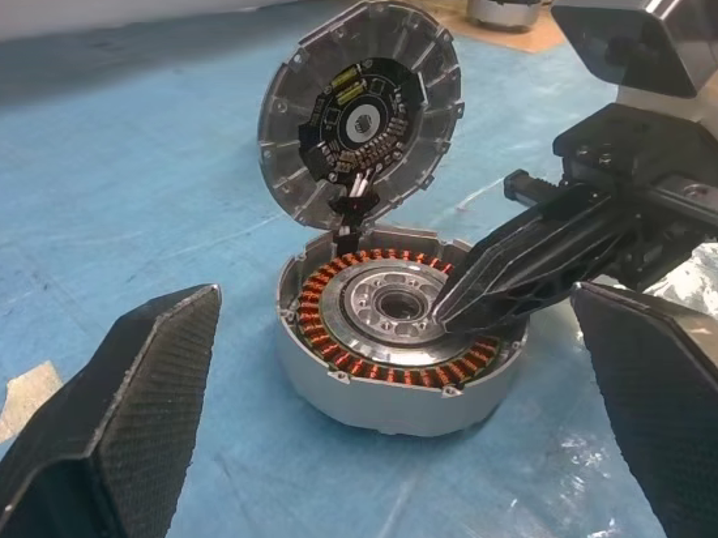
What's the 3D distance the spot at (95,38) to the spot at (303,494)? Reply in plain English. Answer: In the real scene, the spot at (95,38) and the spot at (303,494) are separated by 558 millimeters, point to point.
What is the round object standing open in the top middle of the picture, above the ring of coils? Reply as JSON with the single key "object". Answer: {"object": "lid with a circuit board inside"}
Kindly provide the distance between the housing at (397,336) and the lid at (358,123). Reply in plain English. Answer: Taking depth into account, the housing at (397,336) and the lid at (358,123) are 80 millimeters apart.
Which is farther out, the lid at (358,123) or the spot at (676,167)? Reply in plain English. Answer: In terms of distance to the camera, between the lid at (358,123) and the spot at (676,167) the larger belongs to the lid at (358,123).
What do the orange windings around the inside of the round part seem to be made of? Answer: Copper wire
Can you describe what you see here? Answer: An opened motor with a ring of windings sits on a blue-covered surface, with a black gripper reaching into it and dark gripper fingers at either side of the view.
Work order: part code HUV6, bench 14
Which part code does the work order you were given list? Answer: HUV6
